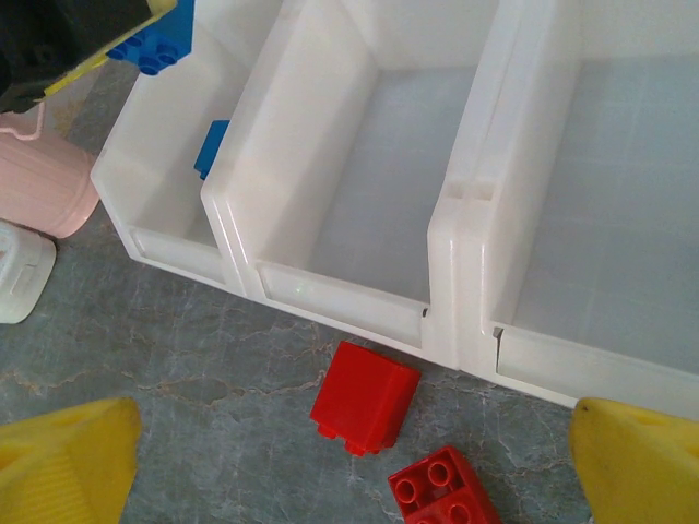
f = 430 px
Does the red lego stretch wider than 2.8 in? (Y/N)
N

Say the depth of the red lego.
Approximately 7.3 in

